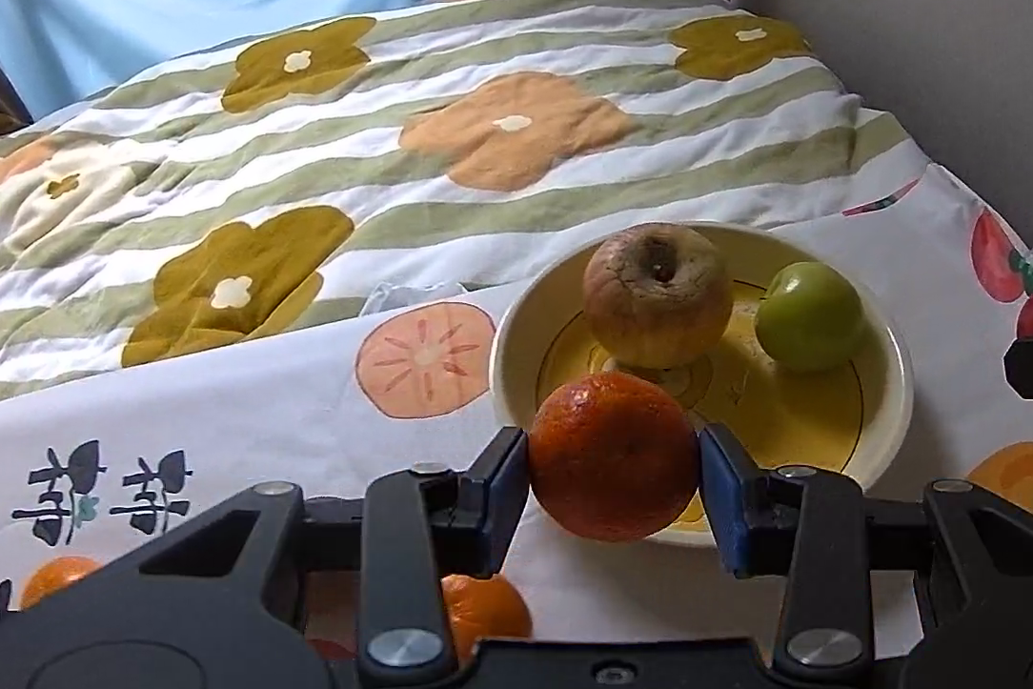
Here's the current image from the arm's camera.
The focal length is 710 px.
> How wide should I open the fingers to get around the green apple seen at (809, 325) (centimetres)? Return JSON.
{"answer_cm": 5.5}
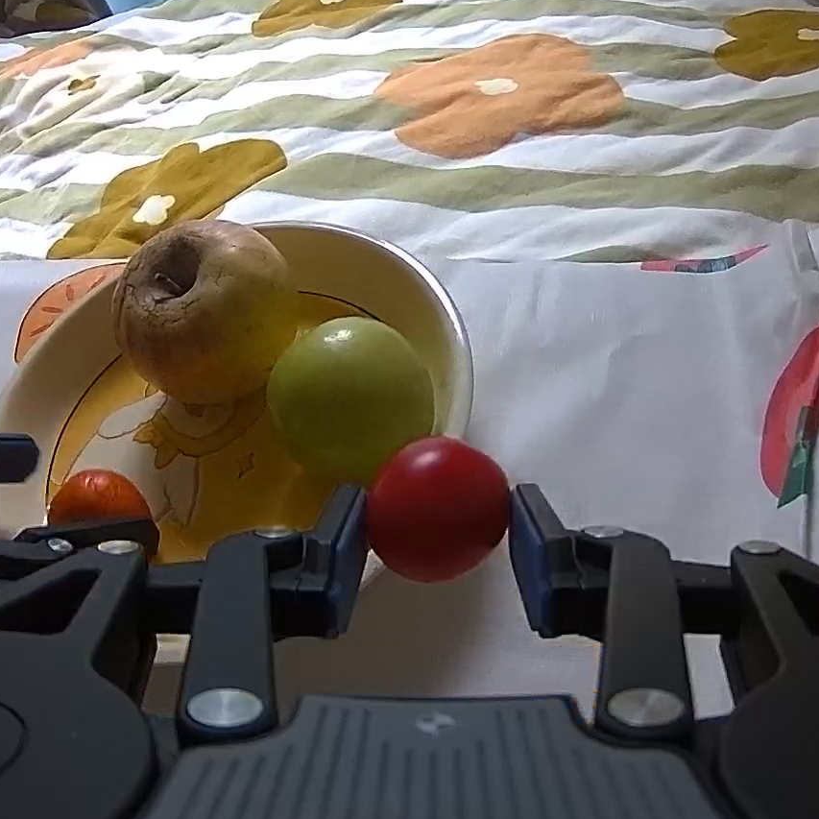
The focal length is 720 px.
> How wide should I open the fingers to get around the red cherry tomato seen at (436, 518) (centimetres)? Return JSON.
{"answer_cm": 2.9}
